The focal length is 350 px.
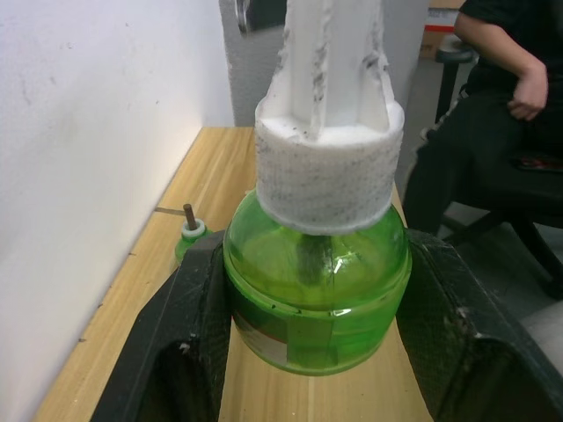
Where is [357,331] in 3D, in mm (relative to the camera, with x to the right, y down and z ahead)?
(15, 24, 70)

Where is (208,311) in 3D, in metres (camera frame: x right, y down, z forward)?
(-0.013, 0.018, 0.063)

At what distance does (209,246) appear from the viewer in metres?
0.077

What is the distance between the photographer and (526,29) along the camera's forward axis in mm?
850

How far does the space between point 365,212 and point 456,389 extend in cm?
3.6

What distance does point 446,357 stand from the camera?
0.206 feet

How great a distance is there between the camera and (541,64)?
82.0 centimetres

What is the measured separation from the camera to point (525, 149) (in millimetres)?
887

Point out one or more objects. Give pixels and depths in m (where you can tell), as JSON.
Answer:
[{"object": "person", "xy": [509, 87]}, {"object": "bare wick", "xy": [188, 215]}, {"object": "bottle", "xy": [317, 291], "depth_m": 0.065}]

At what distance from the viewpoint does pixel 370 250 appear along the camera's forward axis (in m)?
0.066

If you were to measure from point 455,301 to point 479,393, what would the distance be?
0.65 inches

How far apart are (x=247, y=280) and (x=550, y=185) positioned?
966mm

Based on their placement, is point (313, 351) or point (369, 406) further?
point (369, 406)

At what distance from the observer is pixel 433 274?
67mm

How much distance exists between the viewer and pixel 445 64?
0.927 meters

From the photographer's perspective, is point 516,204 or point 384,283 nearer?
point 384,283

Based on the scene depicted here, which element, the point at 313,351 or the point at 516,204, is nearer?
the point at 313,351

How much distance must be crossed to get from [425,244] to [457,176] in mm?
884
